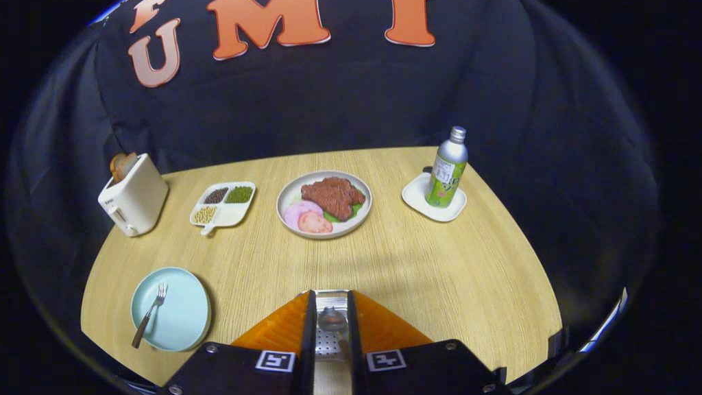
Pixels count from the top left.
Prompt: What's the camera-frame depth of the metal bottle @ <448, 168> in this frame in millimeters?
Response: The distance between the lens and the metal bottle @ <448, 168> is 393 mm.

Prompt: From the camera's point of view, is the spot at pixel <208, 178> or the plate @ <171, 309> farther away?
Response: Given the plate @ <171, 309> and the spot at pixel <208, 178>, the farther one from the lens is the spot at pixel <208, 178>.

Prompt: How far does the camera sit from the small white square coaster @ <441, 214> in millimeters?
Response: The range from the camera to the small white square coaster @ <441, 214> is 457 mm.

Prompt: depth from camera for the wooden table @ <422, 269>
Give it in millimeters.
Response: The wooden table @ <422, 269> appears at a camera distance of 359 mm.

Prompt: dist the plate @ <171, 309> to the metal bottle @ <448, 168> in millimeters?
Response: Measured point to point, the plate @ <171, 309> and the metal bottle @ <448, 168> are 605 mm apart.

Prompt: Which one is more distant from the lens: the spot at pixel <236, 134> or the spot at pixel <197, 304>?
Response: Of the two, the spot at pixel <236, 134> and the spot at pixel <197, 304>, the farther is the spot at pixel <236, 134>.

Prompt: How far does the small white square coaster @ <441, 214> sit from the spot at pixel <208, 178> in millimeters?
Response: Going straight from the spot at pixel <208, 178> to the small white square coaster @ <441, 214> covers 682 mm.

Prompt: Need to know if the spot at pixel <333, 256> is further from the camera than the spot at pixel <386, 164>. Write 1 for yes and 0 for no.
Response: 0

